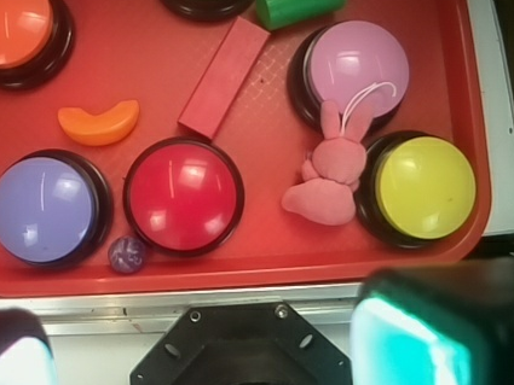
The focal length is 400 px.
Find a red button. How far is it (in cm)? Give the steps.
Position in the image: (184, 194)
Edges: (128, 177), (240, 215)
Size in the image = sqrt((240 - 128)**2 + (215 - 177)**2) = 118 px
Actual size ~ 8.2 cm
Depth = focal length * actual size / size in the image = 400 * 8.2 / 118 = 27.8 cm
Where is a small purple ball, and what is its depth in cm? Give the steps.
Position in the image: (127, 254)
Edges: (126, 235), (126, 273)
Size in the image = 273 - 235 = 38 px
Actual size ~ 2.6 cm
Depth = focal length * actual size / size in the image = 400 * 2.6 / 38 = 27.4 cm
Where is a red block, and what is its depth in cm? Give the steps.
Position in the image: (224, 77)
Edges: (194, 131), (254, 23)
Size in the image = sqrt((254 - 194)**2 + (131 - 23)**2) = 124 px
Actual size ~ 9.1 cm
Depth = focal length * actual size / size in the image = 400 * 9.1 / 124 = 29.4 cm
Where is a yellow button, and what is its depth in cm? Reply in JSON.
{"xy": [423, 187], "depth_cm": 26.6}
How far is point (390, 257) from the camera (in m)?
0.291
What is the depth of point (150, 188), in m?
0.266
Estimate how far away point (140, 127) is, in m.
0.299
